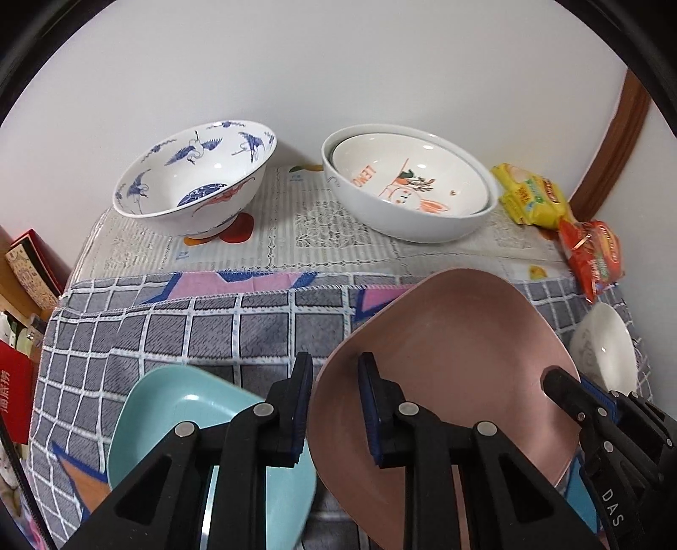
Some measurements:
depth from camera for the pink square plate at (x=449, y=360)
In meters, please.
0.141 m
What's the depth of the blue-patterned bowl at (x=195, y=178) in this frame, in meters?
0.273 m
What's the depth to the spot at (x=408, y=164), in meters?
0.310 m
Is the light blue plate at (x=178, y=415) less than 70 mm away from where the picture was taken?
no
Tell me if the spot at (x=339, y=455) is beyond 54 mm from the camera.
yes
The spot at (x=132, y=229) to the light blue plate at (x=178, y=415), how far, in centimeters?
25.4 cm
